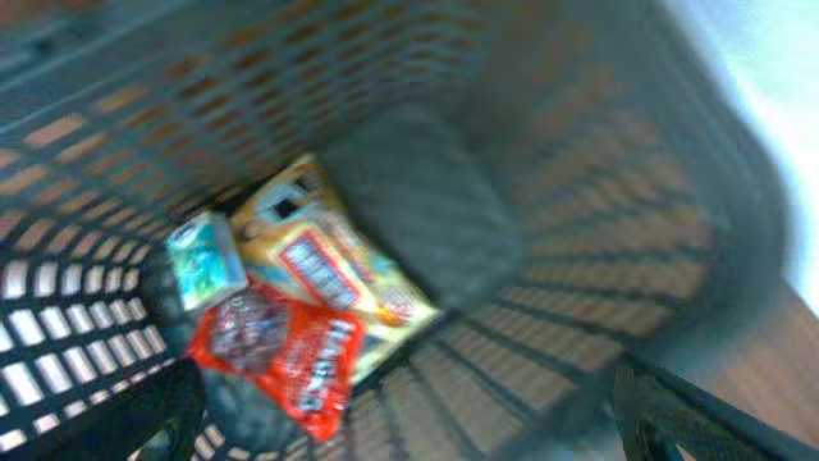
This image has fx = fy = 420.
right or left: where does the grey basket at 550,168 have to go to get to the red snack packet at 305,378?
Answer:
Left
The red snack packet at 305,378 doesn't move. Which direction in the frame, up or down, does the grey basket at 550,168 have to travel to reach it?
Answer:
Down
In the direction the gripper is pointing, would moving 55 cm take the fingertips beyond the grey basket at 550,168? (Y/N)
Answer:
Y
